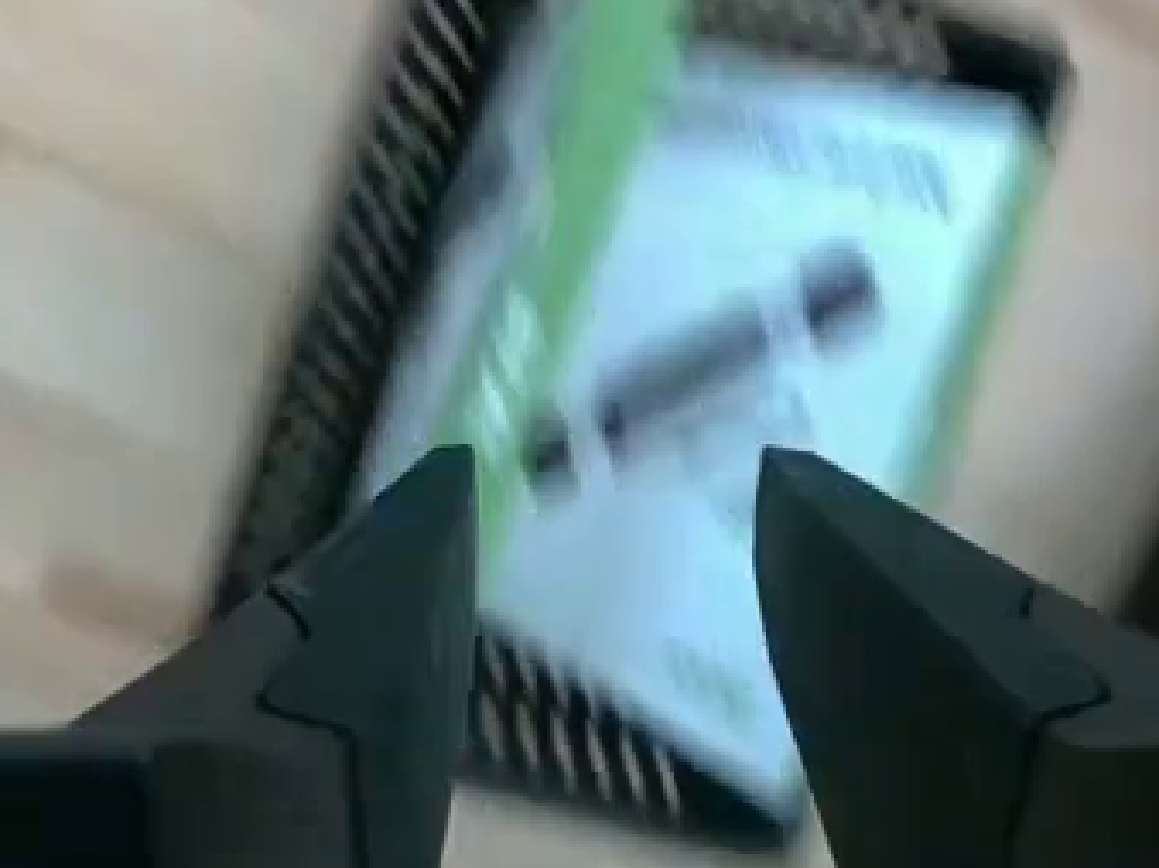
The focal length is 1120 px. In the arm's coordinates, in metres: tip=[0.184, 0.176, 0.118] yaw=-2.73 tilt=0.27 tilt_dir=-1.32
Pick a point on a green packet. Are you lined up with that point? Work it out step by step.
Green packet: at (774, 340)
Going straight down, the gripper lands at: (557, 350)
Gap right in the image: about 0.031 m
Gap up in the image: about 0.008 m
Image right, in the arm's axes = (cos(yaw), sin(yaw)) = (cos(-2.73), sin(-2.73)) = (-0.916, -0.400)
Image up, in the arm's axes = (-sin(yaw), cos(yaw)) = (0.400, -0.916)
Move = gap right * image right + gap up * image up = 0.031 * (-0.916, -0.400) + 0.008 * (0.400, -0.916) = (-0.025, -0.020) m
New position = tip + move = (0.184, 0.176) + (-0.025, -0.020) = (0.159, 0.156) m
Length of the move = sqrt((-0.025)^2 + (-0.020)^2) = 0.032 m
Lined up (within 0.02 m)? 0.032 >= 0.02, so no
